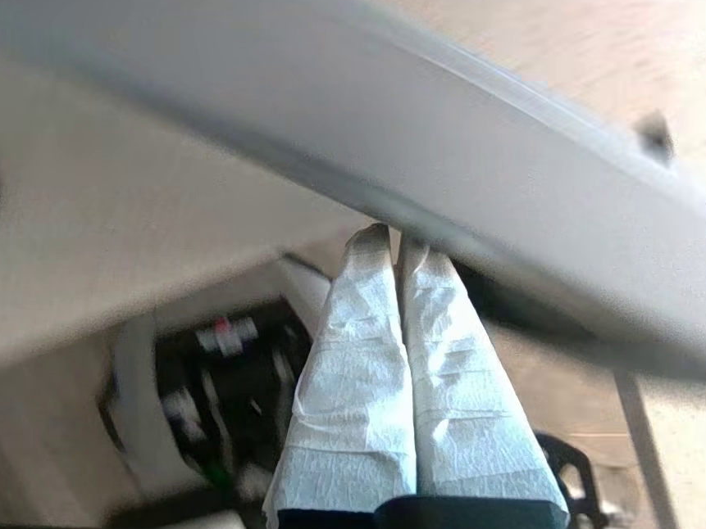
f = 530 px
depth of the spot at (552, 72) - 37.9 centimeters
depth of the spot at (156, 136) - 35.0 centimeters
the spot at (243, 436) camera distance - 103.7 centimeters
nearer the camera, the spot at (195, 463) or the spot at (61, 204) - The spot at (61, 204)
the spot at (171, 187) distance from lens - 35.7 centimeters
the spot at (84, 128) z distance from camera - 34.5 centimeters
